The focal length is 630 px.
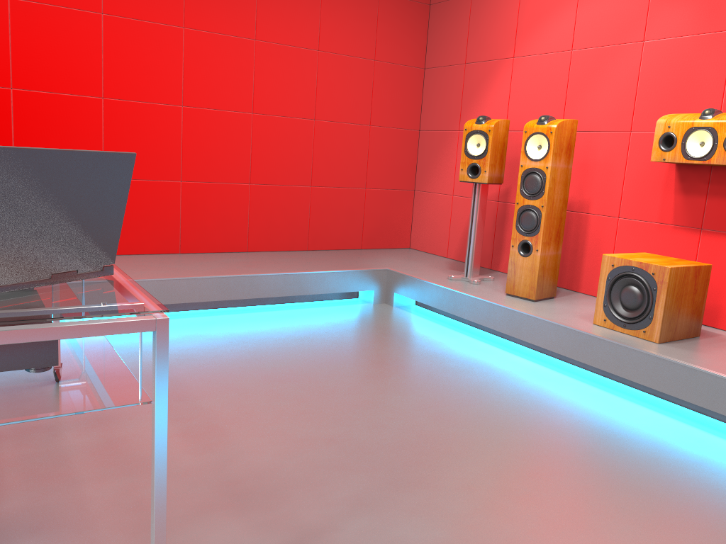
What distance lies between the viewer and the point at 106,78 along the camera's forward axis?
392cm

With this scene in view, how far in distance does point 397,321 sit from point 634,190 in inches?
62.7

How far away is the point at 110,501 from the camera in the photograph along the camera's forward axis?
1769mm

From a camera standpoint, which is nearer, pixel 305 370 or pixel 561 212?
pixel 305 370

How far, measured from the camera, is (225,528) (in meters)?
1.68

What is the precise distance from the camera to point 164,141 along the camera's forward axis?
4.18 metres

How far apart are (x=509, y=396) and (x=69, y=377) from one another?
1.94m

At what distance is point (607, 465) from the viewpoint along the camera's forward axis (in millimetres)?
2201

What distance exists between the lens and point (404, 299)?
438cm

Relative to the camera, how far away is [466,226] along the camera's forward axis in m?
4.84

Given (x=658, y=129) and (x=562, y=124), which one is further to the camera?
(x=562, y=124)

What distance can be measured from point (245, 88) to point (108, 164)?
10.8ft

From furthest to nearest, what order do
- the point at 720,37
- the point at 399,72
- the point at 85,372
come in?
the point at 399,72, the point at 720,37, the point at 85,372

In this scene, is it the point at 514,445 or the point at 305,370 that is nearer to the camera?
the point at 514,445

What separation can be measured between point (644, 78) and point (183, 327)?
2.94 m

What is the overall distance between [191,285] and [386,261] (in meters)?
1.56

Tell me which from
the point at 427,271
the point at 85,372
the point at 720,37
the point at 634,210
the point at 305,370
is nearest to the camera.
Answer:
the point at 85,372

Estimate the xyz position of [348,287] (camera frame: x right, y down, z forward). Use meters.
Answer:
(-0.10, 0.10, 4.23)

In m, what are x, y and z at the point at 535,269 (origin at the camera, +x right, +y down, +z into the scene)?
(0.98, -0.01, 3.58)

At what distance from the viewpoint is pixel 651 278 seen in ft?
9.52

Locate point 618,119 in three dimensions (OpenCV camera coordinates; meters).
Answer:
(1.50, -0.90, 3.70)

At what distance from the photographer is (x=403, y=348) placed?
11.2 feet

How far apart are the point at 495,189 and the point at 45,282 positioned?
371 cm
